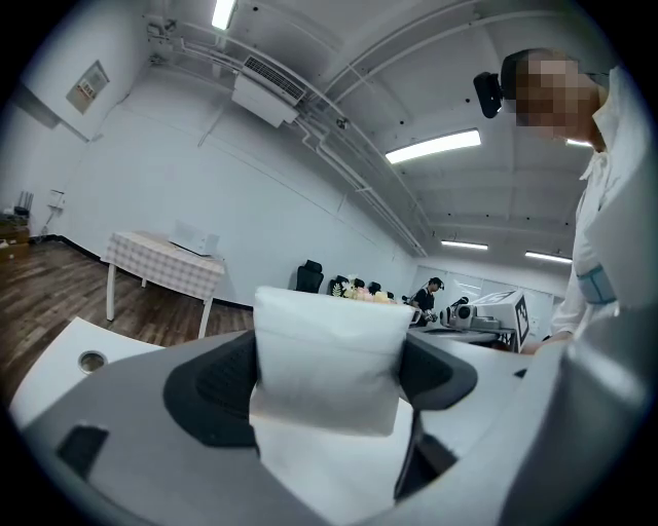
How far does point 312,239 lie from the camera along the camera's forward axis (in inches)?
109.63

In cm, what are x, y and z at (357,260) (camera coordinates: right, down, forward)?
(64.4, -0.1, 354.7)

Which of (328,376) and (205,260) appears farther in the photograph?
(205,260)

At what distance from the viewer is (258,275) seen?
91.00 inches

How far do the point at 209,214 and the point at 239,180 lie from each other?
2.114ft

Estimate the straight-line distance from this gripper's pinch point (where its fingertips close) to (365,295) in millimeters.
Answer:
230

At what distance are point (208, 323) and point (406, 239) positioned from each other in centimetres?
484.1

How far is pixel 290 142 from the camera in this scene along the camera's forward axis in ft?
7.32

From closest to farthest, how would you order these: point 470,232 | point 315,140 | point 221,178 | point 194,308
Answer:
1. point 194,308
2. point 221,178
3. point 315,140
4. point 470,232

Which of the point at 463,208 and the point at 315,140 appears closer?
the point at 315,140

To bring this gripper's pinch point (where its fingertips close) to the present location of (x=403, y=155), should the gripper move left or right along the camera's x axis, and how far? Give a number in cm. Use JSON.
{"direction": "right", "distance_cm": 95.0}

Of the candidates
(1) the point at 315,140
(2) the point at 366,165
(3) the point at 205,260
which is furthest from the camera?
(2) the point at 366,165

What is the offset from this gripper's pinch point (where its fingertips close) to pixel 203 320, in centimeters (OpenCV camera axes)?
(-108.2, 45.5, 94.6)

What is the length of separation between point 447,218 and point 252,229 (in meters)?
5.00

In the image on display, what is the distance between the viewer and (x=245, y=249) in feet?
7.01

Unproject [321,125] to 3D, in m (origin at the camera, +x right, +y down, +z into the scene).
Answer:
(-0.119, -1.973, 1.842)

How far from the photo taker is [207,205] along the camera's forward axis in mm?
1724

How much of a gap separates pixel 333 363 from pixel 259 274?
8.242ft

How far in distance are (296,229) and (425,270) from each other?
4.63m

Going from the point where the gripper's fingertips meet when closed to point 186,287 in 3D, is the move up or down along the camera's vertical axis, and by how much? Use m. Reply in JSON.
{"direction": "down", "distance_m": 0.157}

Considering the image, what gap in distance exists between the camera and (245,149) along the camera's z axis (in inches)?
73.05

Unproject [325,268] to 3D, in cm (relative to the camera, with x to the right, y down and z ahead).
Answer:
(-8.0, 16.2, 304.7)

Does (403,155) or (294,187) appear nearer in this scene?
(403,155)

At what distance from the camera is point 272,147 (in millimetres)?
2087

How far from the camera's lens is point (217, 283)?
42.94 inches

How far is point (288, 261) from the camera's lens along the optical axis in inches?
101.45

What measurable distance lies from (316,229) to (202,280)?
2.07m
